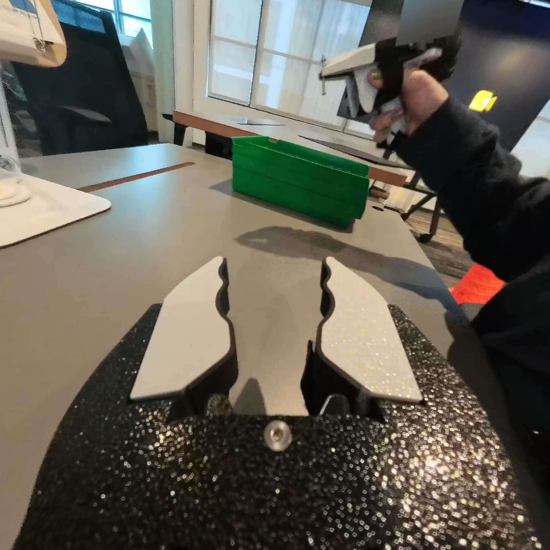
From the camera's viewpoint, the farther of the surface at [349, 186] and the surface at [169, 58] is the surface at [169, 58].
Between the surface at [45, 412] and the surface at [11, 7], the one that lies farther from the camera is the surface at [11, 7].
The surface at [285, 549] has a depth from the camera of 4 centimetres.
The surface at [285, 549] and the surface at [11, 7] are 51 centimetres apart.
The surface at [390, 104] sits 29 centimetres from the camera.
The surface at [264, 70] is at a depth of 338 centimetres.
The direct distance between the surface at [390, 104] and the surface at [349, 186] works out to 14 centimetres.
